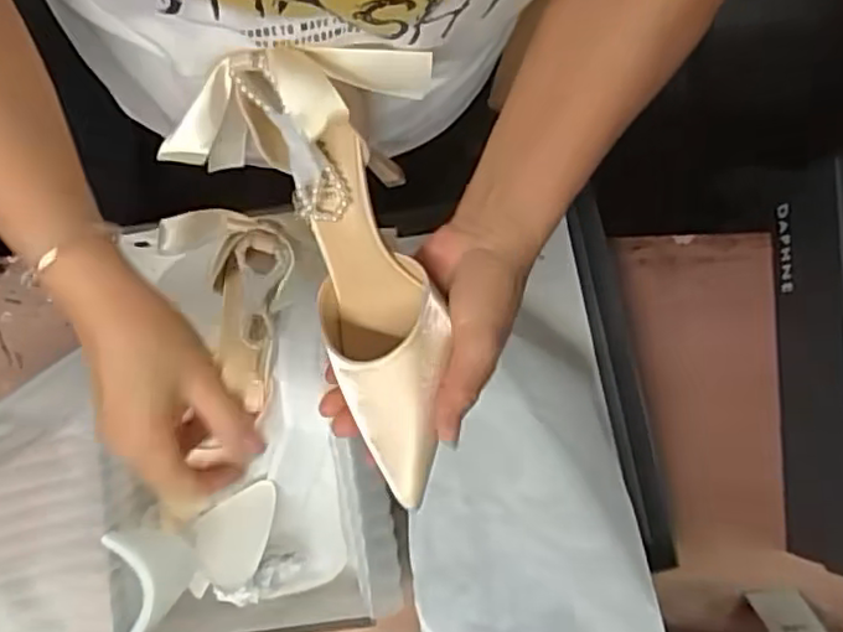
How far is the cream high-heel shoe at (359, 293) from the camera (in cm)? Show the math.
Opposite edges: (376, 48), (406, 510)
Physical span parallel to the image plane ≈ 25.7 cm
Span in pixels = √((406 - 376)² + (510 - 48)²) = 463 px
Focal length ≈ 770 px
Distance = focal length · physical span / span in pixels = 770 · 25.7 / 463 = 42.7 cm
